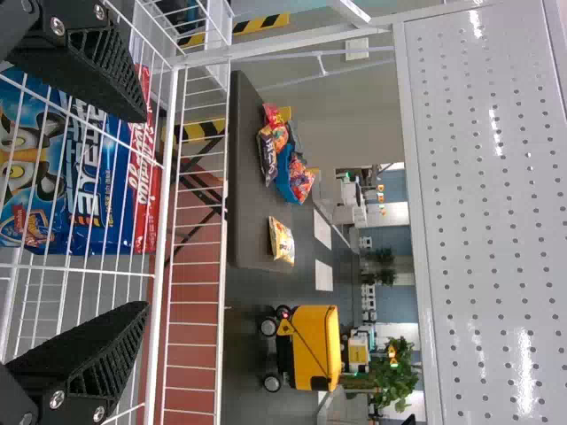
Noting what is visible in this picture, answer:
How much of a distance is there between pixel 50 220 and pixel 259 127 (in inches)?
45.36

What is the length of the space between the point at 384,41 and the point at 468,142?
1.550m

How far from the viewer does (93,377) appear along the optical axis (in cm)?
10.6

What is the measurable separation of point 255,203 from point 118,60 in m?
1.252

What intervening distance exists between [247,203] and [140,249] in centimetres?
81.7

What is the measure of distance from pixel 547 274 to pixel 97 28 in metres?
0.429

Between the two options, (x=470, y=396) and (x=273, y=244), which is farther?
(x=273, y=244)

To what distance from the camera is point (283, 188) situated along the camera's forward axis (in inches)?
65.90

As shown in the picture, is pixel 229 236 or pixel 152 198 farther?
pixel 229 236

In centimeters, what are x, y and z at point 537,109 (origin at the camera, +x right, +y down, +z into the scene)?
(28.7, -11.7, 39.7)

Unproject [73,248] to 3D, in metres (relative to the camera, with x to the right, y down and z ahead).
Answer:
(-0.269, 0.048, 0.436)

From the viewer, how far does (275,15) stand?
2.024 metres

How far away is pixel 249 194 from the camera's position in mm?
1329

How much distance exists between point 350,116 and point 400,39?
4.433ft

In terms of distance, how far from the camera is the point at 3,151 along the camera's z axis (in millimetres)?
426

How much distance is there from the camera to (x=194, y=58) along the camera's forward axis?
558 millimetres

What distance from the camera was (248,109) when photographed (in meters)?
1.406

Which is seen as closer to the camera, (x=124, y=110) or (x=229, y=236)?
(x=124, y=110)

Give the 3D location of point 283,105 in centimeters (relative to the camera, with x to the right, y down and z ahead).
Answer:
(-1.9, -55.5, 184.7)

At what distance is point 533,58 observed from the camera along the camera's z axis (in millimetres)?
410

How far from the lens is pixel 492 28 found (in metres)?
0.432

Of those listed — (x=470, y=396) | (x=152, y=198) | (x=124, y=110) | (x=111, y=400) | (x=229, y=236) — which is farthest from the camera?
(x=229, y=236)

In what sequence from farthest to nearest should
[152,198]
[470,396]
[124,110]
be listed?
[152,198] > [470,396] > [124,110]
